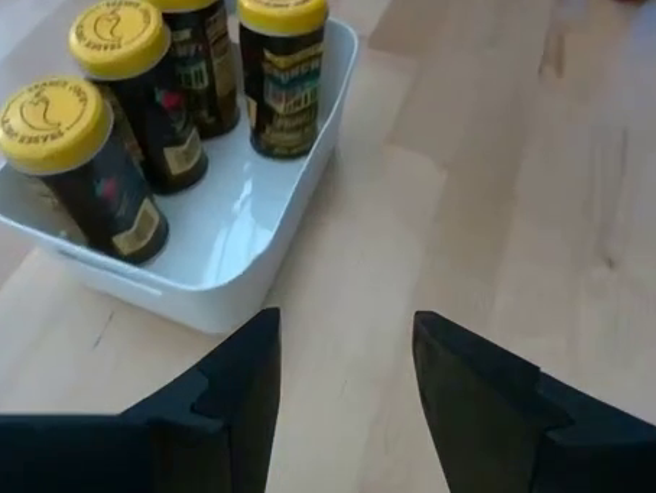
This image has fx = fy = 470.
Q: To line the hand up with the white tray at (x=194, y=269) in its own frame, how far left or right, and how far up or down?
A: Left 7.1 cm and down 5.3 cm
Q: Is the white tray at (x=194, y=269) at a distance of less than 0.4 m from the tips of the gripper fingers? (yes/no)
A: Yes
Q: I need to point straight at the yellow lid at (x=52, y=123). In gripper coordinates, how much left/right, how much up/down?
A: Left 11.3 cm and up 3.8 cm
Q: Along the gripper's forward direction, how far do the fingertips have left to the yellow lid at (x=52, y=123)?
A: About 10.8 cm
